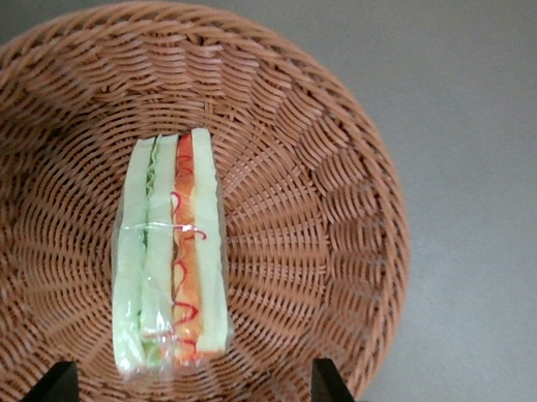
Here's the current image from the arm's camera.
- What planar nudge makes the fingers point straight at the basket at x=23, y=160, in cm? Digits only. Positive means right and down.
= -13.4, -8.2
- Tell me the distance from the viewpoint to the basket. Measure in cm. Digits only.
= 26.0
